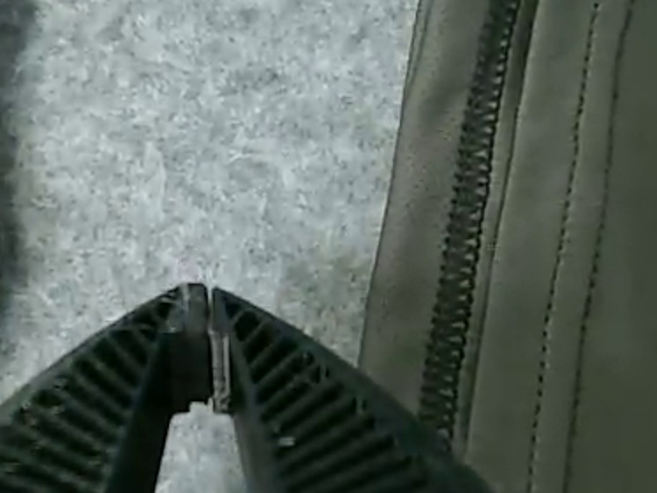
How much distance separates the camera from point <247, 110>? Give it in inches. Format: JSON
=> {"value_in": 6.1}
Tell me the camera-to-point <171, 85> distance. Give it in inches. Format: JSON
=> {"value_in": 6.1}
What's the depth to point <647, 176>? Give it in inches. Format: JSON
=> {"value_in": 6.2}
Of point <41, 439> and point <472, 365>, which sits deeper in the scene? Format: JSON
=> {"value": "point <472, 365>"}
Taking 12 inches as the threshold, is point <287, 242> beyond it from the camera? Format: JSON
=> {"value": false}
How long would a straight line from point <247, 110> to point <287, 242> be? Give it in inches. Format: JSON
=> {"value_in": 1.1}
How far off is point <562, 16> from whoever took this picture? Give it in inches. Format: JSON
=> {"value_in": 6.0}
